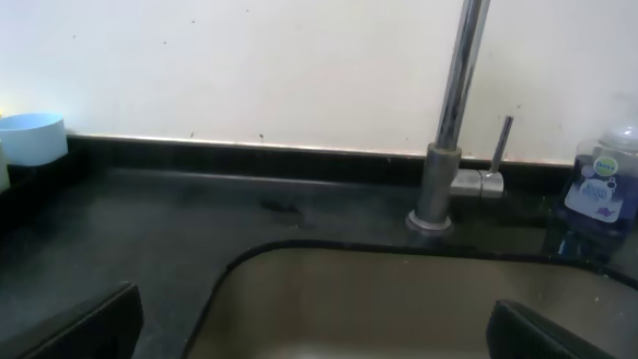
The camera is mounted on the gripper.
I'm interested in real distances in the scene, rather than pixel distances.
The spot at (236,291) and the spot at (581,46) are 50.0 cm apart.
The camera's distance to the spot at (236,291) comes out to 35.9 cm.
The range from the camera to the soap bottle @ (609,186) is 42.5 cm.
The spot at (277,72) and the soap bottle @ (609,186) sit about 42.6 cm from each other.
The spot at (581,46) is at a depth of 44.5 cm.
Looking through the camera, the spot at (277,72) is about 46.6 cm away.
Relative to the camera, the spot at (426,215) sits at a depth of 42.1 cm.
The Euclidean distance from the spot at (436,103) to the spot at (426,215) measures 15.5 cm.
